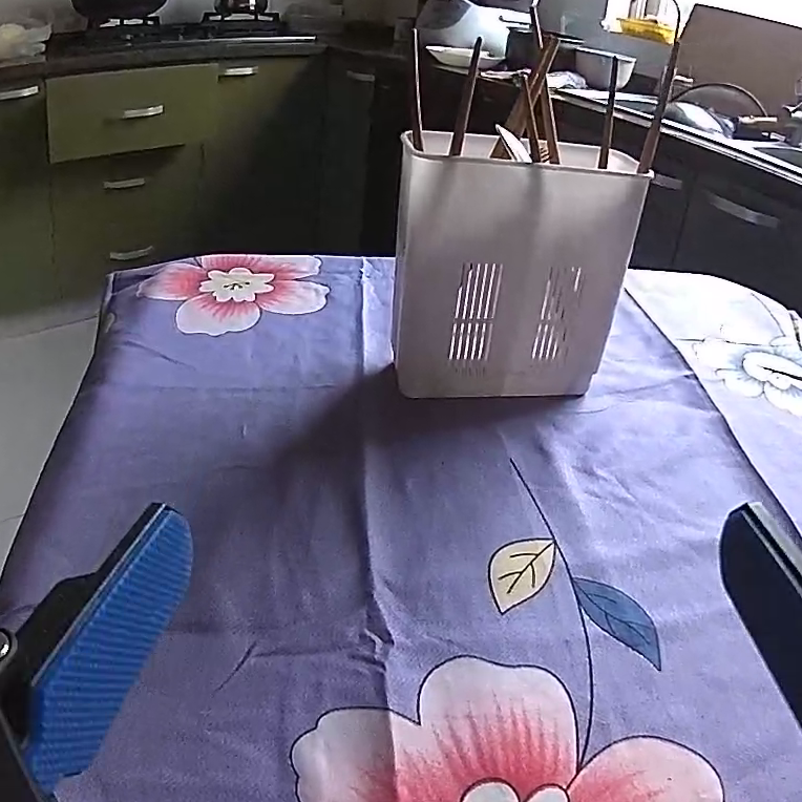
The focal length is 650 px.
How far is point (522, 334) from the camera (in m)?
0.398
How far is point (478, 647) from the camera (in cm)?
25.4
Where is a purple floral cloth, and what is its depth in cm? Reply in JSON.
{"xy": [457, 732], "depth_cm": 21.6}
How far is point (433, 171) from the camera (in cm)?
33.3
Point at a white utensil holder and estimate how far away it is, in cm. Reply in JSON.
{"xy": [509, 254], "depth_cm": 36.7}
